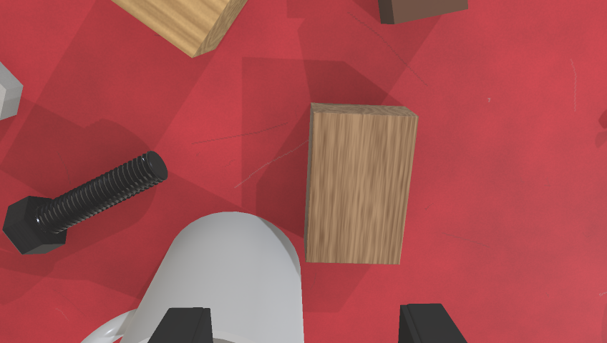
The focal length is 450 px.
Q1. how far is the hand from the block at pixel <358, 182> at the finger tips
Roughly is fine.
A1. about 9 centimeters

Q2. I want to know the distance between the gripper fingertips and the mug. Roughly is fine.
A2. about 6 centimeters

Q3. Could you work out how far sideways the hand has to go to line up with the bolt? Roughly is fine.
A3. 12 centimeters left

